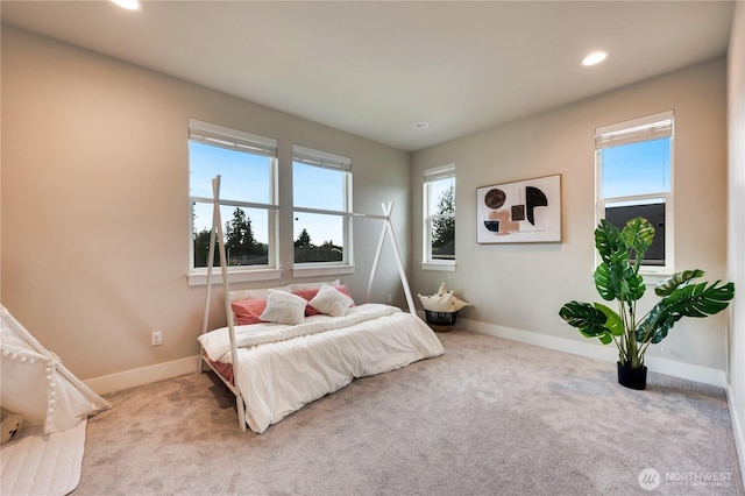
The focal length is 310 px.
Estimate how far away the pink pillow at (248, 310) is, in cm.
294.5
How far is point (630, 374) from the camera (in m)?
2.541
